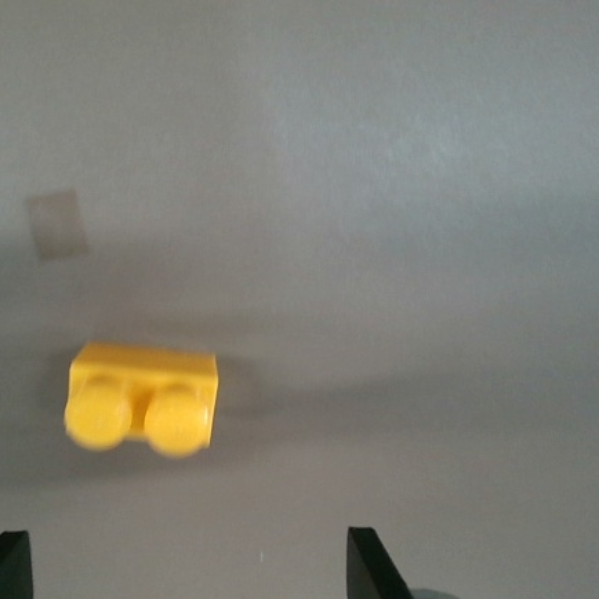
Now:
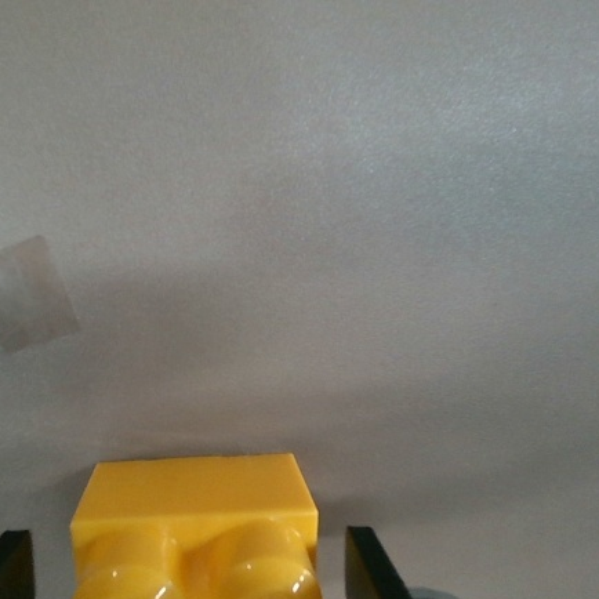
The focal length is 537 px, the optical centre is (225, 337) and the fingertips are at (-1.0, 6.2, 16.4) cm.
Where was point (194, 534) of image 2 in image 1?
[143, 382]
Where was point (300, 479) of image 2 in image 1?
[214, 366]
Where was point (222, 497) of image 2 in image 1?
[164, 367]
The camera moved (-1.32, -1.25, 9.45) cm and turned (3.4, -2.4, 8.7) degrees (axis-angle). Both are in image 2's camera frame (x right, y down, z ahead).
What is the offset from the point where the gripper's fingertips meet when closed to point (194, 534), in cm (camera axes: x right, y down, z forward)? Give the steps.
Same point in image 1: (143, 382)
Lens distortion: small
Without the rotation = (143, 382) rotated by (-3.4, 2.4, -8.7) degrees = (175, 424)
Disparity in y = 424 - 534 = -110 px
Pixels from centre = 424 - 337 = 87 px
Depth = (focal length * move down - pixels from centre * move ahead) / disparity = (537 * (-1.25) - 87 * 9.45) / (-110) = (-671.25 - 822.15) / (-110) = -1493.4 / (-110) = 13.6 cm
Right of the camera = (x - centre x) * depth / focal length = (194 - 225) * 13.6 / 537 = -0.8 cm
Down from the camera = (y - centre y) * depth / focal length = (534 - 337) * 13.6 / 537 = 5.0 cm
From the fingertips = (right, down, depth) - fingertips = (-0.8, 5.0, 13.6) - (-1.0, 6.2, 16.4) = (0.2, -1.2, -2.8) cm
Between the fingers? maybe
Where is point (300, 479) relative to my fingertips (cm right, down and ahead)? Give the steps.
Same point in image 1: (214, 366)
Lens distortion: small
Without the rotation = (214, 366) rotated by (-3.4, 2.4, -8.7) degrees = (243, 398)
Disparity in y = 398 - 479 = -81 px
Pixels from centre = 398 - 337 = 61 px
Depth = (focal length * move down - pixels from centre * move ahead) / disparity = (537 * (-1.25) - 61 * 9.45) / (-81) = (-671.25 - 576.45) / (-81) = -1247.7 / (-81) = 15.4 cm
Right of the camera = (x - centre x) * depth / focal length = (300 - 225) * 15.4 / 537 = 2.2 cm
Down from the camera = (y - centre y) * depth / focal length = (479 - 337) * 15.4 / 537 = 4.1 cm
From the fingertips = (right, down, depth) - fingertips = (2.2, 4.1, 15.4) - (-1.0, 6.2, 16.4) = (3.2, -2.1, -1.0) cm
Between the fingers? no
